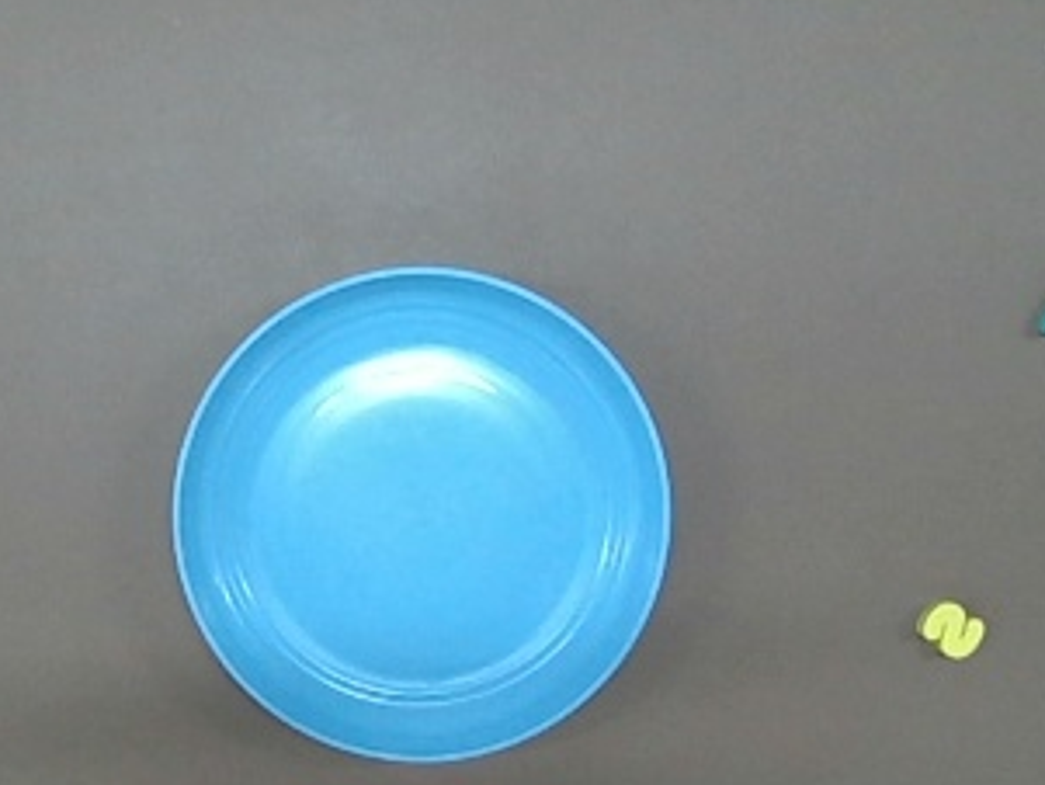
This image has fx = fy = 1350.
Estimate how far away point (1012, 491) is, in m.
0.560
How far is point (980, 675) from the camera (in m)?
0.565
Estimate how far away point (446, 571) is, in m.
0.553
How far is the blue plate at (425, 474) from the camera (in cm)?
53.7
